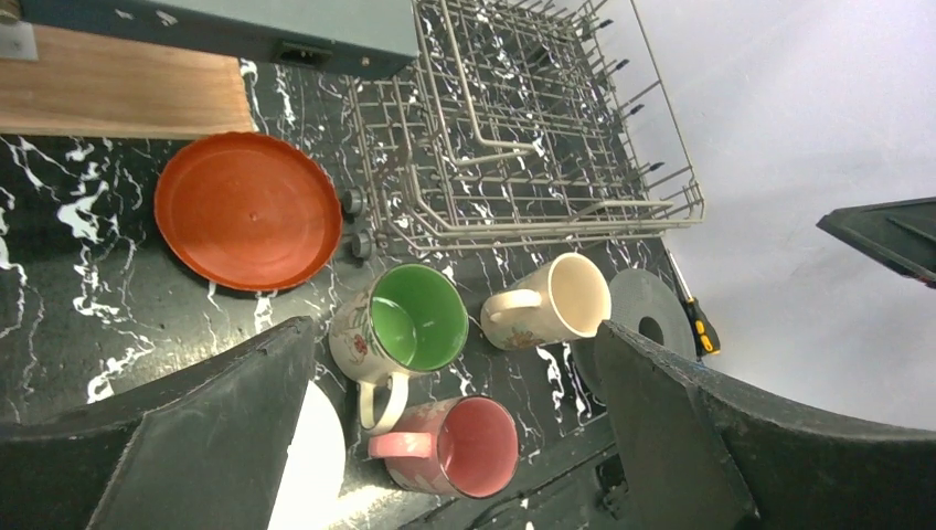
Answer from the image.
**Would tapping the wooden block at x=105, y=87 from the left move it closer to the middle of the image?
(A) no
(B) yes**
B

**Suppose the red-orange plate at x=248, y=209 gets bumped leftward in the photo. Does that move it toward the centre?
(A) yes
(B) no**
B

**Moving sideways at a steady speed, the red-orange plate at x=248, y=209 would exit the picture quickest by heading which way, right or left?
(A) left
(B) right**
A

